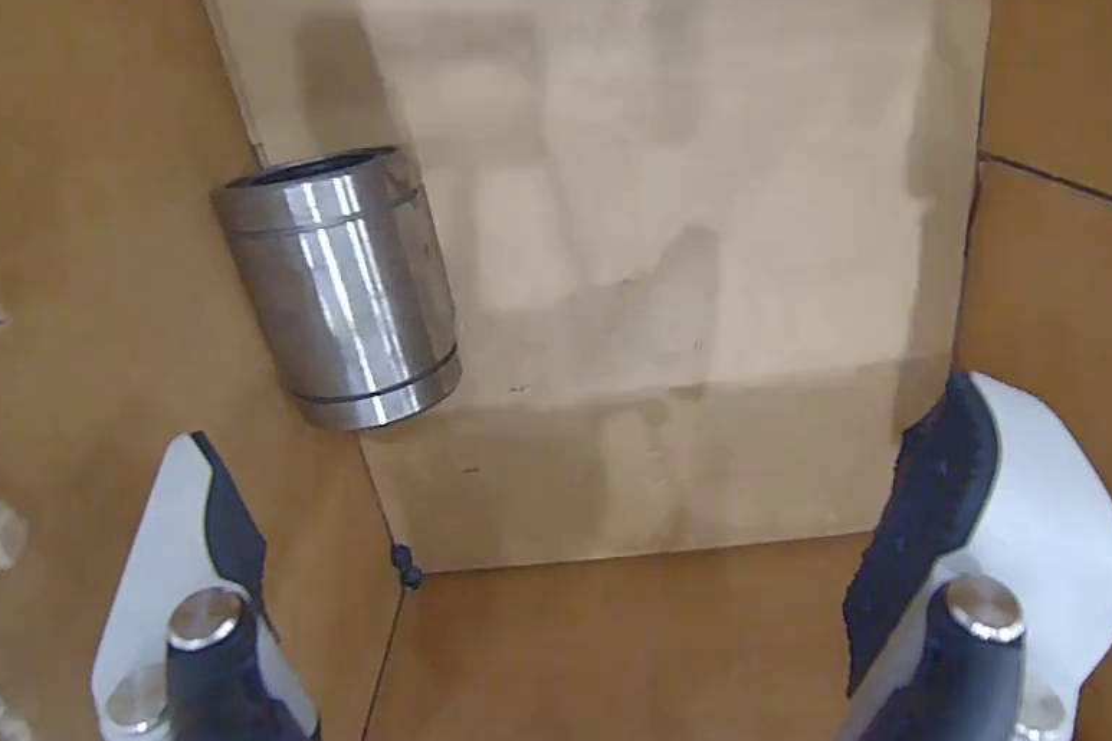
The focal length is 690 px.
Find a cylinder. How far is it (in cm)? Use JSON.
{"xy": [331, 242], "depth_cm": 17.1}
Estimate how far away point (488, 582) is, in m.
0.280
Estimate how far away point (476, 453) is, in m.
0.257
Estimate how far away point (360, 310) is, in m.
0.180
